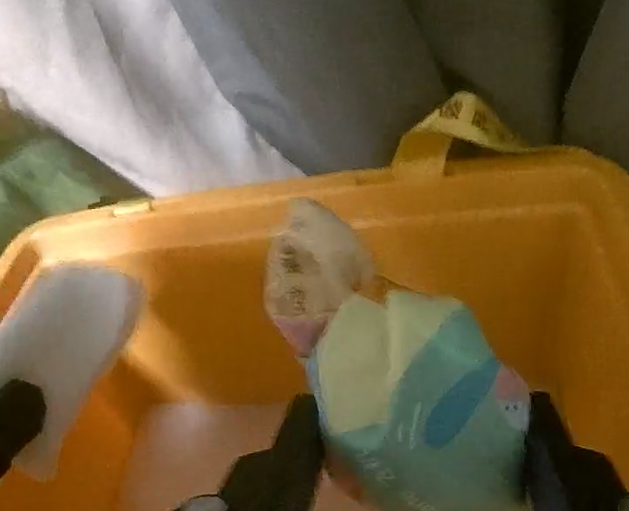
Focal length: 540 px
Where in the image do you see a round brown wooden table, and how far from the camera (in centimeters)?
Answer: no round brown wooden table visible
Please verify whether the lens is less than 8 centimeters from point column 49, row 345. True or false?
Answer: false
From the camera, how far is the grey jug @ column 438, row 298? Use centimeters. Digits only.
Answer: grey jug not visible
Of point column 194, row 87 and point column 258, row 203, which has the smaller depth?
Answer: point column 258, row 203
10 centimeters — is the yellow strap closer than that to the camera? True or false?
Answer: false
